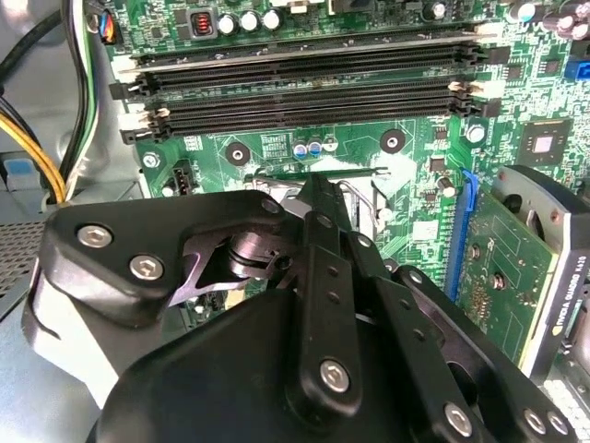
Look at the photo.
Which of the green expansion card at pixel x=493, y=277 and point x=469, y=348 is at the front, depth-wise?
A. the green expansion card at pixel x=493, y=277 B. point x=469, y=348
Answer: B
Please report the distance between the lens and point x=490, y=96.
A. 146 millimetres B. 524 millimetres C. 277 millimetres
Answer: A
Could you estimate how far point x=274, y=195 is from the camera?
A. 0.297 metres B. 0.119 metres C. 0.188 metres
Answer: C
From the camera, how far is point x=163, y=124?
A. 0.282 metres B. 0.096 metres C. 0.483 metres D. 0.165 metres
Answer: D
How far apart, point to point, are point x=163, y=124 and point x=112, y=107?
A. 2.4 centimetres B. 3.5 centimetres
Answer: B
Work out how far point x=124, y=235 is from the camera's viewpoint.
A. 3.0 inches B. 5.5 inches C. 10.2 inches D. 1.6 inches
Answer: A
